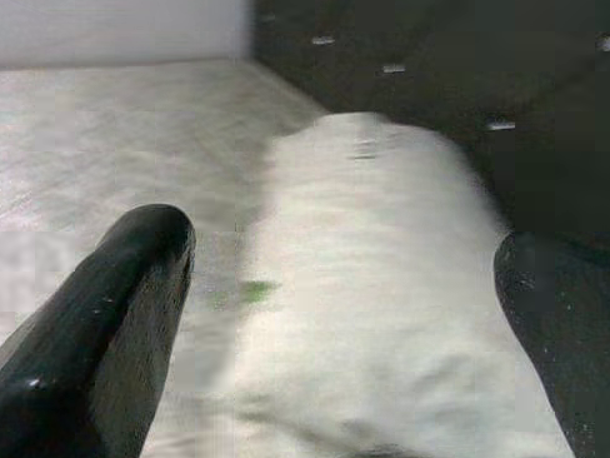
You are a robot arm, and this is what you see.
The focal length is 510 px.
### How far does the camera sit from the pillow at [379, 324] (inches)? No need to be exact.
18in

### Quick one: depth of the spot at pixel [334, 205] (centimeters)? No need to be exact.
60cm

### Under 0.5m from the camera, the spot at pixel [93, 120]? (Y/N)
N

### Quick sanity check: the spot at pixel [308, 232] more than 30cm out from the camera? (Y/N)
Y

